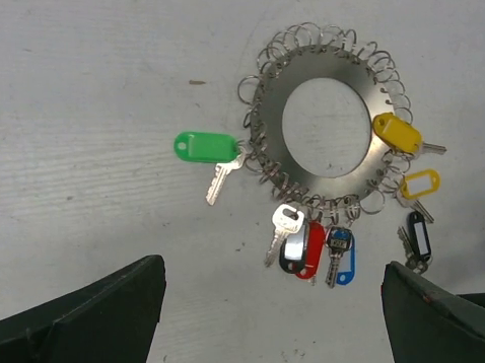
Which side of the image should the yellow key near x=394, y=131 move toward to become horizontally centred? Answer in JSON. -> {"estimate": "left"}
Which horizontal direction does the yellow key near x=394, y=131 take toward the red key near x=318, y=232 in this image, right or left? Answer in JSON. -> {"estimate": "left"}
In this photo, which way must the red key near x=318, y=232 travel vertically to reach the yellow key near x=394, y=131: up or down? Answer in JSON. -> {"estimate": "up"}
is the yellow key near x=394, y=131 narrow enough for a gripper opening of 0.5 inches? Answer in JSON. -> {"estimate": false}
